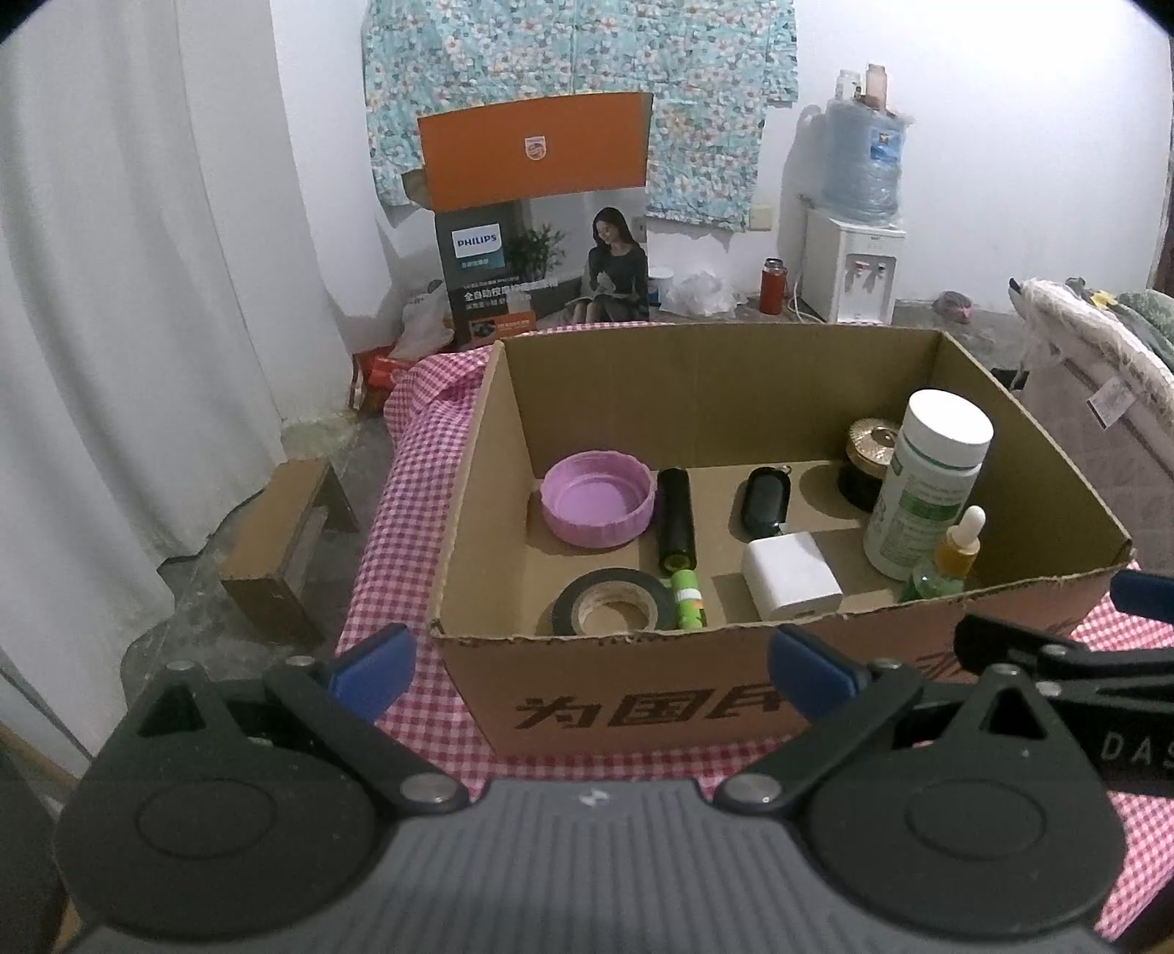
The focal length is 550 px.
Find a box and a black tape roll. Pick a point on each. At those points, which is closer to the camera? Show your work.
Box: at (719, 402), depth ≈ 36.0 cm
Black tape roll: at (613, 584), depth ≈ 30.5 cm
Compare the depths: 30.5 < 36.0
Closer to the camera: black tape roll
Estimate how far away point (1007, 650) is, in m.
0.12
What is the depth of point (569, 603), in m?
0.30
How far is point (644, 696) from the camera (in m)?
0.20
